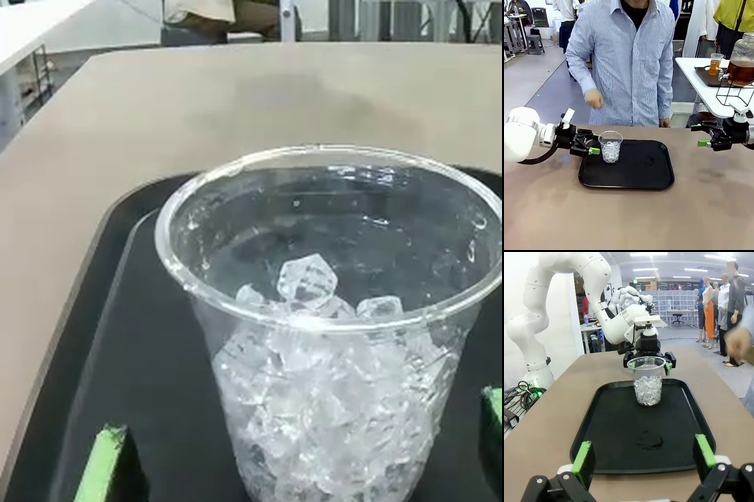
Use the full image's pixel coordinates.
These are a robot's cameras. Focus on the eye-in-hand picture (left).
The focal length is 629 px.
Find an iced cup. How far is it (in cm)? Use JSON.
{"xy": [336, 324], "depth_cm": 13.4}
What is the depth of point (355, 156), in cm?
19.4
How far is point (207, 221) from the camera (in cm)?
17.5
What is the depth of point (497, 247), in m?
0.158
